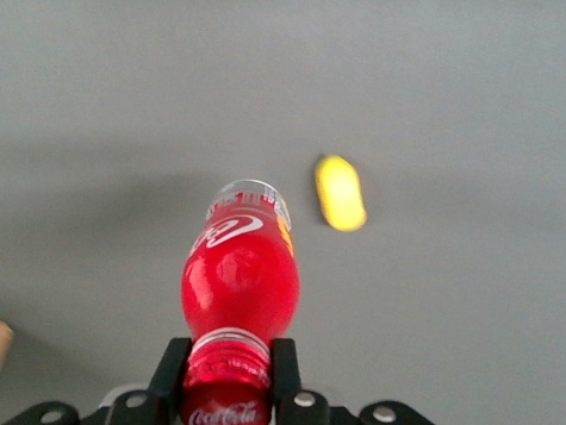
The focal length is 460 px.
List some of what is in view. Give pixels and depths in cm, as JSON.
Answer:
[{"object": "lemon", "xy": [340, 191], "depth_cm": 50.4}, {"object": "bottle", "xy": [236, 280], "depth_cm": 16.9}]

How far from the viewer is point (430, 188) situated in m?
0.560

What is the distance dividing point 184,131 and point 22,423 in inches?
16.99

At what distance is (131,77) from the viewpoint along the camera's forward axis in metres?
0.475

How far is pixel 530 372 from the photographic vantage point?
0.688 m

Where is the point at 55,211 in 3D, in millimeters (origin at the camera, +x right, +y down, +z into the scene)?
(-267, -1, 522)

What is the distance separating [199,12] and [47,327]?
0.437m

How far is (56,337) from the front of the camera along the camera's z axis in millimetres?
587

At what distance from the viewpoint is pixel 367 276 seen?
0.598 meters

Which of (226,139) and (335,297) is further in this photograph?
(335,297)

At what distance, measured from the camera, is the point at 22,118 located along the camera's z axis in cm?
47.8

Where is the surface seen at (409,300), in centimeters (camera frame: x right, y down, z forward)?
(16.6, 11.7, 61.9)

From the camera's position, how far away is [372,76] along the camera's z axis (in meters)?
0.502

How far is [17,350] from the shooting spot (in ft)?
1.934

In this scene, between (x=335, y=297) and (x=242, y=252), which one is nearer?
(x=242, y=252)

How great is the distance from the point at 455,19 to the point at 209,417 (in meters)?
0.491

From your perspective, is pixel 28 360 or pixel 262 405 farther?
pixel 28 360

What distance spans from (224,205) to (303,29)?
30.2 centimetres
